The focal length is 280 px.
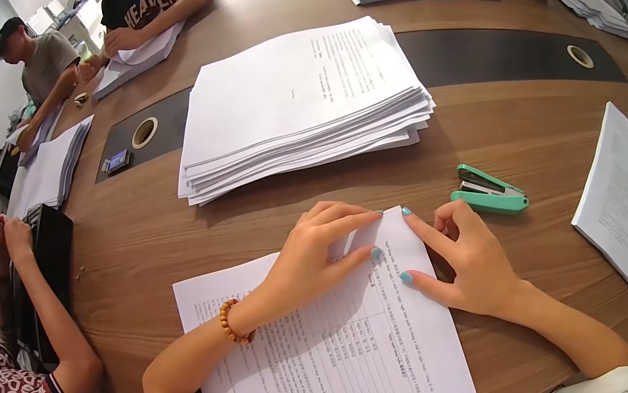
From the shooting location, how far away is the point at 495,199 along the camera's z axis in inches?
9.97

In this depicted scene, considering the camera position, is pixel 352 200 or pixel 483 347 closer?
pixel 483 347

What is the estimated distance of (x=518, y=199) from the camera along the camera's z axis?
24.4 cm

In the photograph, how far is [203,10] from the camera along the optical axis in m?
0.576

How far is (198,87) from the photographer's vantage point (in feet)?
1.290

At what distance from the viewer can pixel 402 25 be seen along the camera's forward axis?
40.2 centimetres

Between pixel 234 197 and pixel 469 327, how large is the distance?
31.4 cm

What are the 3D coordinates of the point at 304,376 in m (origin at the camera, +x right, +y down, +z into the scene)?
(-0.016, 0.181, 0.239)

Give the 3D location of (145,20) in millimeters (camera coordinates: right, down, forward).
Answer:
(-595, -579, 660)

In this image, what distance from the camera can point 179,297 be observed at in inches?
11.76

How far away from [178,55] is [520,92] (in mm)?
692

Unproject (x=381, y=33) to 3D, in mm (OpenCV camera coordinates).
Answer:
(92, -242, 351)

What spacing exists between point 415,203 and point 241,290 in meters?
0.215

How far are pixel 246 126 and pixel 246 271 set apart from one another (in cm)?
17.4

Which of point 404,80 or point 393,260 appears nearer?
point 393,260

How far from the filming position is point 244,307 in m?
0.241

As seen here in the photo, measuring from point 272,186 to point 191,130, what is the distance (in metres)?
0.146

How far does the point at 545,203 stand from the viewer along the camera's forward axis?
0.248 m

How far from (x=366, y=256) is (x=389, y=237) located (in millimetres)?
33

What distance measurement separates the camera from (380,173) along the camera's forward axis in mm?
320
